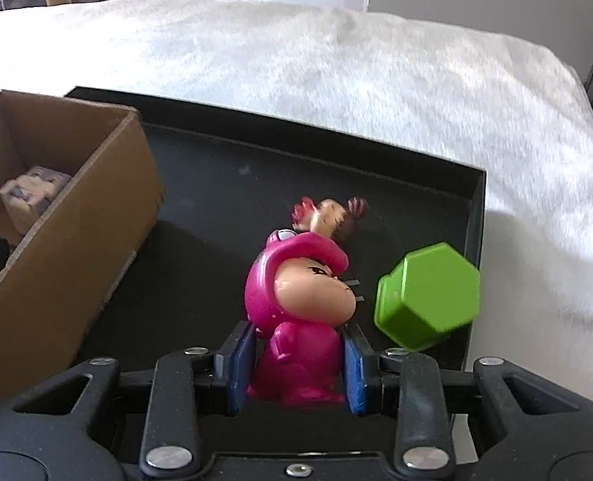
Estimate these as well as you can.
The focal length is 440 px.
Find the depth of pixel [292, 21]. In cm, please. Reply in plain English. About 57.2 centimeters.
Find the depth of pixel [370, 297]. In cm, please. Reply in plain English. About 26.7 centimeters.
Find the depth of pixel [109, 381]. In cm, please. Reply in plain English. About 8.0 centimeters.
Find the depth of pixel [414, 231]. In cm, please. Reply in plain English. About 30.1 centimeters.
Find the depth of pixel [343, 155]. In cm, please. Reply in plain English. About 33.5 centimeters.
Find the depth of pixel [0, 142]. In cm, please. Reply in plain English. About 28.3 centimeters.
Could you estimate how far pixel [156, 314] is from the camera in cm? Reply in plain English. Roughly 25.9 centimeters from the viewpoint.
